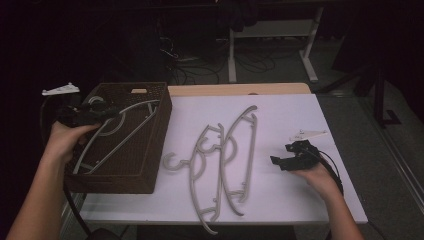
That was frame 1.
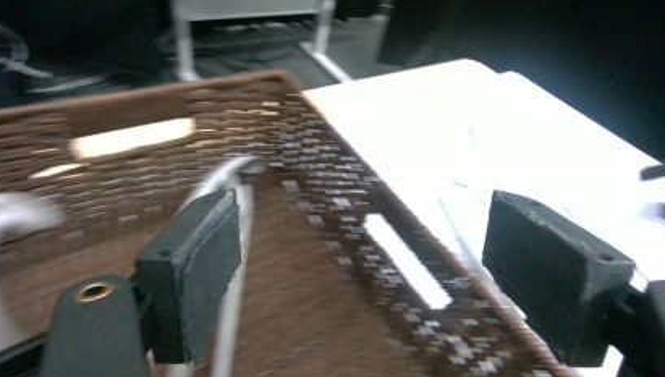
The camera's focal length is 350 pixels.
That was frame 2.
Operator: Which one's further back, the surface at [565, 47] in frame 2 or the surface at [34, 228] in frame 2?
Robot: surface at [565, 47] in frame 2
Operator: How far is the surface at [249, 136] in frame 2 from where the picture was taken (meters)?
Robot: 0.340
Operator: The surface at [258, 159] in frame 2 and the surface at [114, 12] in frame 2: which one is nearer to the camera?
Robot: surface at [258, 159] in frame 2
